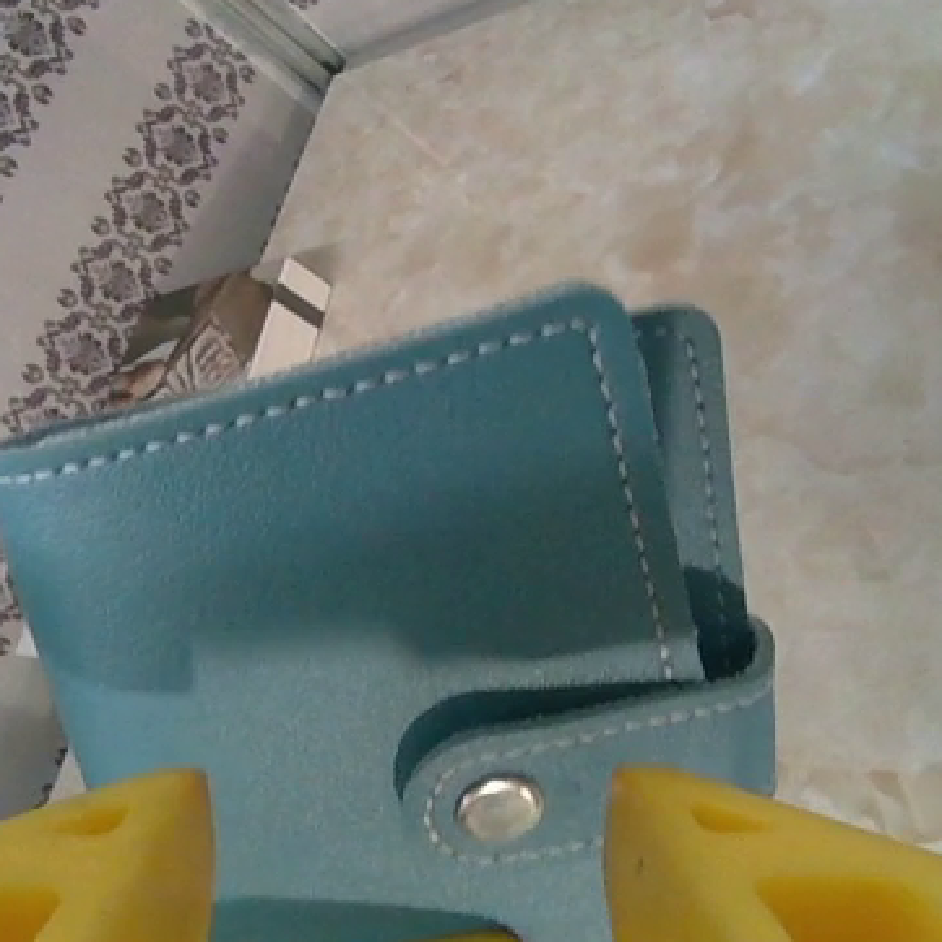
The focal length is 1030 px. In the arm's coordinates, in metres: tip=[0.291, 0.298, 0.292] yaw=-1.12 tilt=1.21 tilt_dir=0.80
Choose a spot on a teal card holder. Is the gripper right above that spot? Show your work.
Teal card holder: pixel (399, 581)
Spot straight below the gripper: (590, 868)
Error right in the picture ≈ 0.000 m
Error up in the picture ≈ 0.023 m
Picture right, in the arm's axes = (cos(yaw), sin(yaw)) = (cos(-1.12), sin(-1.12)) = (0.436, -0.900)
Picture up, in the arm's axes = (-sin(yaw), cos(yaw)) = (0.900, 0.436)
Move = error right × picture right + error up × picture up = 0.000 × (0.436, -0.900) + 0.023 × (0.900, 0.436) = (0.021, 0.010) m
New position = tip + move = (0.291, 0.298) + (0.021, 0.010) = (0.312, 0.308) m
Length of the move = √(0.021² + 0.010²) = 0.023 m
Lined up (within 0.02 m)? 0.023 ≥ 0.02, so no
